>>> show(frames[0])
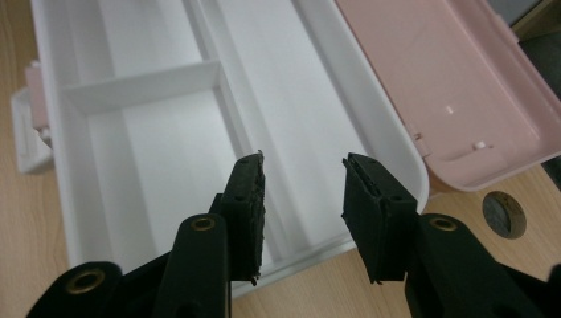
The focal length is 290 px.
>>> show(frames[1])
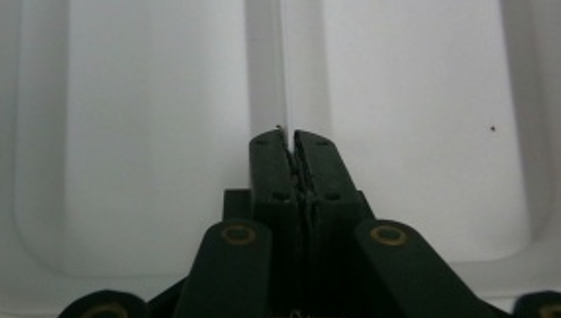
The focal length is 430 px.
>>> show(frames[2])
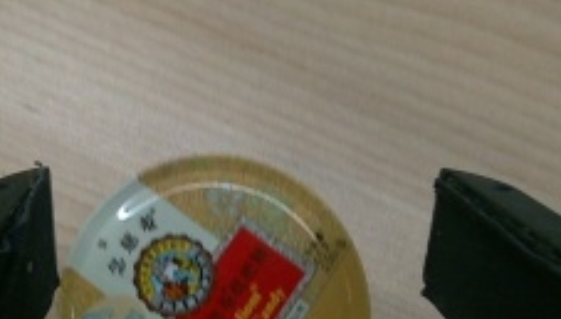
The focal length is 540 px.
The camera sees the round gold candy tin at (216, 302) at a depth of eleven centimetres.
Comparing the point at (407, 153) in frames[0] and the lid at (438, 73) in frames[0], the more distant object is the lid at (438, 73) in frames[0].
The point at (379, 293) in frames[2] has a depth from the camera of fifteen centimetres.
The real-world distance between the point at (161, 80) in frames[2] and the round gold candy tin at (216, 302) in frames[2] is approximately seven centimetres.
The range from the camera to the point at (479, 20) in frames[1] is twenty-one centimetres.
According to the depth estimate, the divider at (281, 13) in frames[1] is twenty centimetres from the camera.
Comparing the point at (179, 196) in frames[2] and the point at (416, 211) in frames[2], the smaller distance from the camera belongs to the point at (179, 196) in frames[2].
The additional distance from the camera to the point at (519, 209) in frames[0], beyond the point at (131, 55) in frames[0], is thirteen centimetres.
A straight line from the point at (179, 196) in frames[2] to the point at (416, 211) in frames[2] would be eight centimetres long.
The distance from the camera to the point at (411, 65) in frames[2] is seventeen centimetres.
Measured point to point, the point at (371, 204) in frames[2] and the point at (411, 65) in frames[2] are five centimetres apart.
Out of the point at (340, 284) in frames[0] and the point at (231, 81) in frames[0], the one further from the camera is the point at (340, 284) in frames[0].
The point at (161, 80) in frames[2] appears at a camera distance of fifteen centimetres.
